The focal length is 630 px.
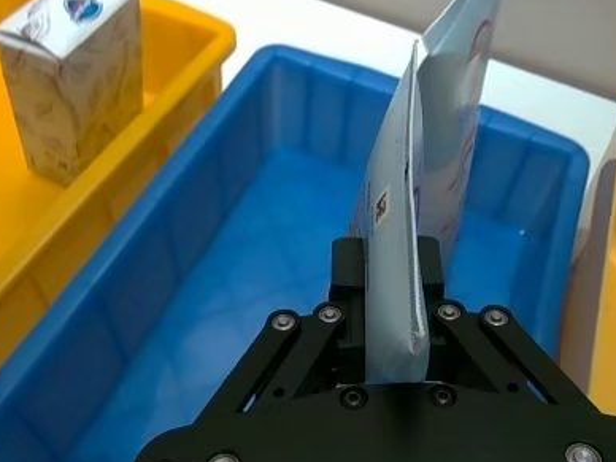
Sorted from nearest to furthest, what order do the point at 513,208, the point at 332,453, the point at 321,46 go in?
1. the point at 332,453
2. the point at 513,208
3. the point at 321,46

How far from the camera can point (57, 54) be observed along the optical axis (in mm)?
269

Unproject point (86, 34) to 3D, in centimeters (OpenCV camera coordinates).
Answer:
(-9.7, -8.7, 27.7)

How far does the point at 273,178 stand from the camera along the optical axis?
369 mm

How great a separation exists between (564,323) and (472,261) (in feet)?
0.312

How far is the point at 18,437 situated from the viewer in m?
0.229

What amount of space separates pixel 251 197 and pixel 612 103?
270mm

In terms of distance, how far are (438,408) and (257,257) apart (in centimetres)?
22.4

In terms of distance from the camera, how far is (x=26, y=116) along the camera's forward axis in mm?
314

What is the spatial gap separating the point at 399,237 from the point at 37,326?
14.4cm

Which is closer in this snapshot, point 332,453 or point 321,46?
point 332,453

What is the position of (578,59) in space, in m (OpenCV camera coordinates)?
(0.191, -0.121, 0.418)

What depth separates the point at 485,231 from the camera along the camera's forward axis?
1.138ft

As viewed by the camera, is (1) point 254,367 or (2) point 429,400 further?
(1) point 254,367

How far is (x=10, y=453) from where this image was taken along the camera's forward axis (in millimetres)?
228

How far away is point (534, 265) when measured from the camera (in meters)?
0.286

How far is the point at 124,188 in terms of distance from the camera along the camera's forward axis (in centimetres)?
29.0

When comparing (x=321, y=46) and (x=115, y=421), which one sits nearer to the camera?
(x=115, y=421)

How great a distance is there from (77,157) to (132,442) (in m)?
0.143

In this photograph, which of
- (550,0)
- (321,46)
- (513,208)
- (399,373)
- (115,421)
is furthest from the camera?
(321,46)

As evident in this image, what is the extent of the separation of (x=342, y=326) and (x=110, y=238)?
0.438 feet

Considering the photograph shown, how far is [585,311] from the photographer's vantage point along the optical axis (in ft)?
0.704

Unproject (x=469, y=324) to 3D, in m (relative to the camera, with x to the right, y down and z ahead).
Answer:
(0.038, 0.022, 0.147)
